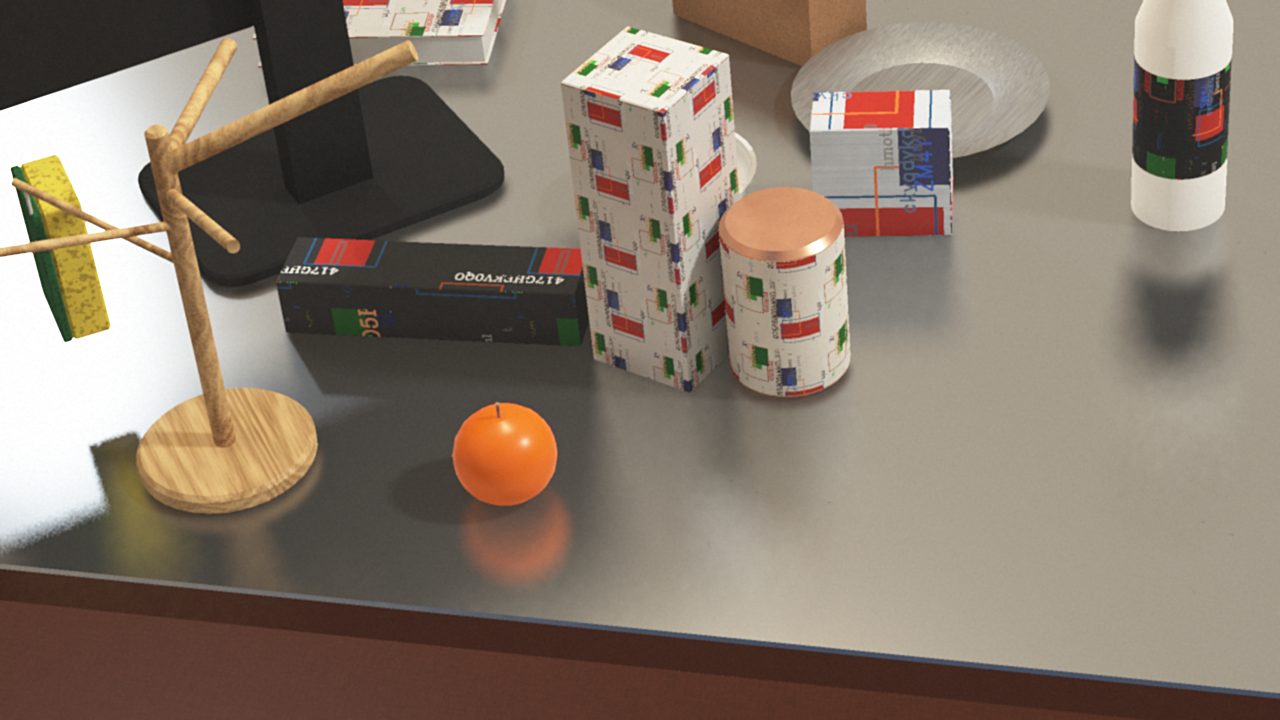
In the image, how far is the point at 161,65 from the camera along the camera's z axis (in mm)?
2129

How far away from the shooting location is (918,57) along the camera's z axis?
80.19 inches

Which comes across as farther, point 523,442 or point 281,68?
point 281,68

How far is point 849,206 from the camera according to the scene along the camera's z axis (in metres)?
1.867

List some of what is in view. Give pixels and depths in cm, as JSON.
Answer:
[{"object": "plate", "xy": [936, 59], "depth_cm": 203.4}, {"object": "box", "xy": [885, 160], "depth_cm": 184.2}]

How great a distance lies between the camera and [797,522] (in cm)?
166.3

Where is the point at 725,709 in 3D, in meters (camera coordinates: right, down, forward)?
(0.081, 0.330, 2.723)

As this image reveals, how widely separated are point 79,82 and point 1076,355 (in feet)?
2.152

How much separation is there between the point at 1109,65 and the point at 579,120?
1.631 ft

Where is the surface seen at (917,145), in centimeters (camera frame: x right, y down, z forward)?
(17.6, -13.6, 183.3)

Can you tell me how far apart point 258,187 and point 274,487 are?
324mm

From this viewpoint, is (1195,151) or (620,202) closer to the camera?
(620,202)

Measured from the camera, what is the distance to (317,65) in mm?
1899

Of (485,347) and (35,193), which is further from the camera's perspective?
(485,347)

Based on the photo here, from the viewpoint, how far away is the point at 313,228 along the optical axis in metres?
1.925

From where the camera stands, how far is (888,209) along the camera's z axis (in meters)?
1.865

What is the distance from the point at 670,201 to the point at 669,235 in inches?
1.00

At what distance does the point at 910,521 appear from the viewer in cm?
165.5
